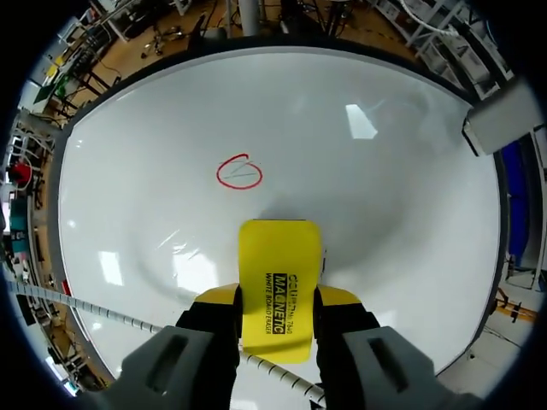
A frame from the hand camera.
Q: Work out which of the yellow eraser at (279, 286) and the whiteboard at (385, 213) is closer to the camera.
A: the yellow eraser
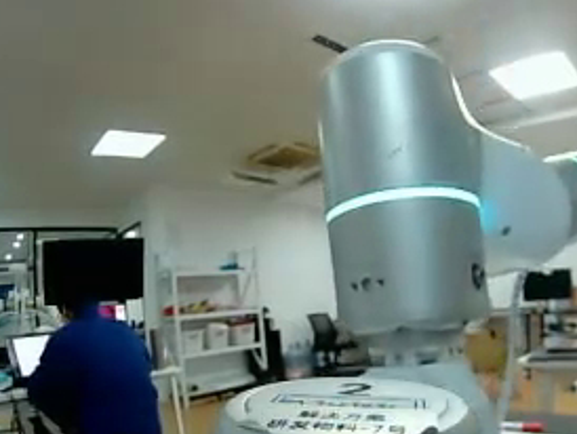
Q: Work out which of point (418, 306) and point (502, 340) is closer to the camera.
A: point (418, 306)
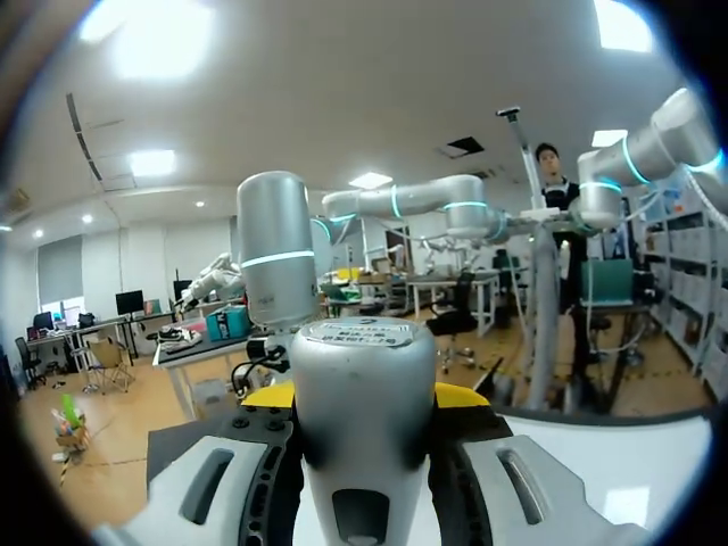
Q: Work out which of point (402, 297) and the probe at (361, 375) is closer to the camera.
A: the probe at (361, 375)
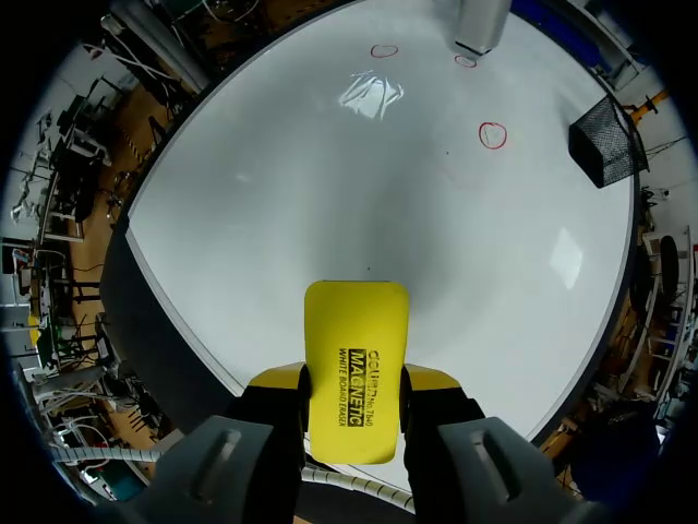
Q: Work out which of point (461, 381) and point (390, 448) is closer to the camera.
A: point (390, 448)
